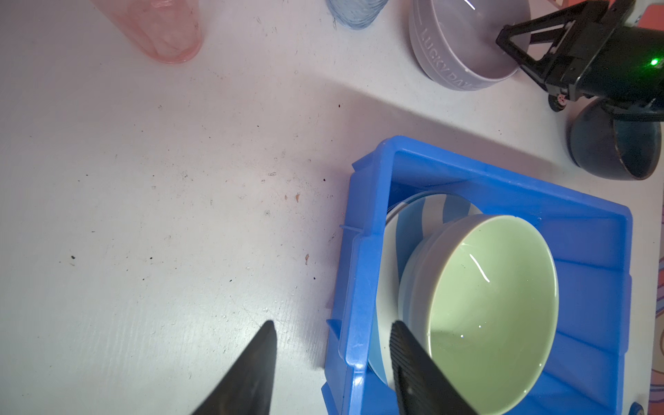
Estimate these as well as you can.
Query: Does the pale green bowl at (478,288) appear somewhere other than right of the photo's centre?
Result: no
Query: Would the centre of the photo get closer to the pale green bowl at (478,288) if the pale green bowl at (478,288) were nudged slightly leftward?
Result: yes
